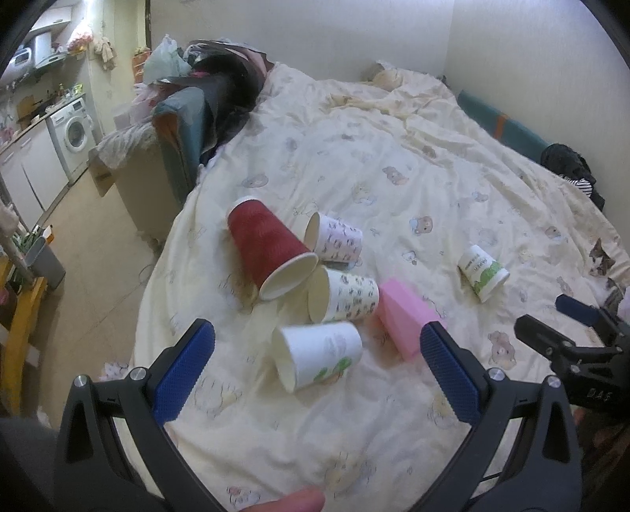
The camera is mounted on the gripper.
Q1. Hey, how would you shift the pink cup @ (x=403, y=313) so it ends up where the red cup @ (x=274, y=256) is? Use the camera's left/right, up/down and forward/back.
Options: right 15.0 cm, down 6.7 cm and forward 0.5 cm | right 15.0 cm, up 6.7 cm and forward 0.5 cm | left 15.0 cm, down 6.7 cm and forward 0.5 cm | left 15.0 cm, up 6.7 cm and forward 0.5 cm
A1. left 15.0 cm, up 6.7 cm and forward 0.5 cm

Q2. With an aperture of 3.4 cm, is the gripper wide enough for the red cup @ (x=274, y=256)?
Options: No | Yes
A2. No

